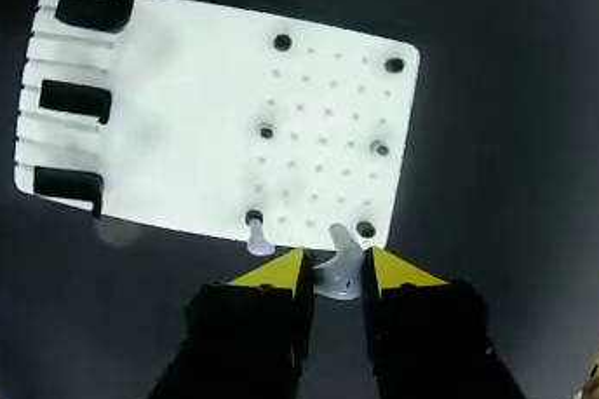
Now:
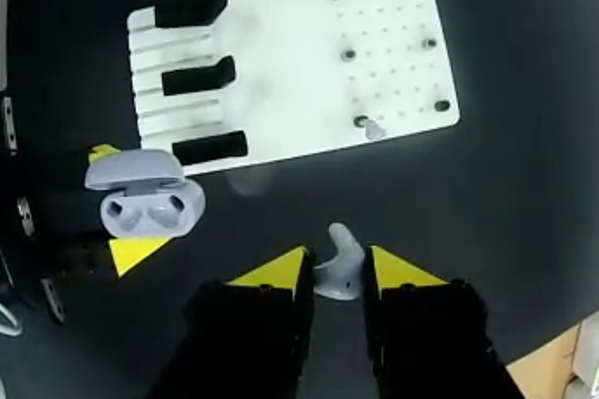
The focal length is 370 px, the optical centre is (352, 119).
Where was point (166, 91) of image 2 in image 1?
[42, 102]
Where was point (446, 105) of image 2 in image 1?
[371, 230]
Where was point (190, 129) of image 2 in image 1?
[65, 151]
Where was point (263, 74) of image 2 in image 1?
[160, 115]
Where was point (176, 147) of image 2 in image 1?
[38, 171]
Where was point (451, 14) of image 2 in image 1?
[426, 115]
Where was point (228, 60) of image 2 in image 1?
[106, 93]
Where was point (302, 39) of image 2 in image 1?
[217, 89]
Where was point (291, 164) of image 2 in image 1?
[161, 232]
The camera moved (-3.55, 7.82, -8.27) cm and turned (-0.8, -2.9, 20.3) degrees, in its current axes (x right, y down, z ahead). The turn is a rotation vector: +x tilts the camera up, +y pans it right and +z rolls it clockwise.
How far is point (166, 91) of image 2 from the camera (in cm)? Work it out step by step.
Same point in image 1: (42, 102)
Lens distortion: too large to triangulate
Depth by eye ≈ 27.3 cm
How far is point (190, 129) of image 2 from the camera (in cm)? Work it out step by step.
Same point in image 1: (65, 151)
Lens distortion: too large to triangulate
Depth by eye ≈ 29.9 cm
